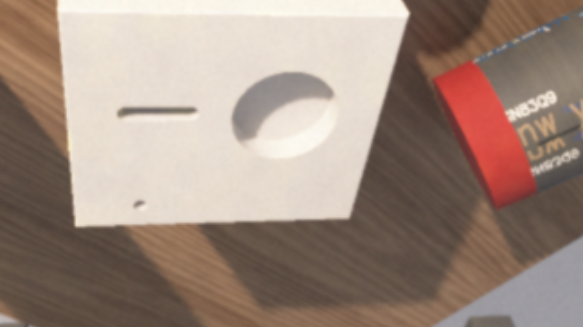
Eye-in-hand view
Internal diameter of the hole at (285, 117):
2.9 cm
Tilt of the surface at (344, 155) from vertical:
90°
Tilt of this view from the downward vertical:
43°
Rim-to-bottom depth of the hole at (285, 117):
0.8 cm
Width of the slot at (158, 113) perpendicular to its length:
0.4 cm
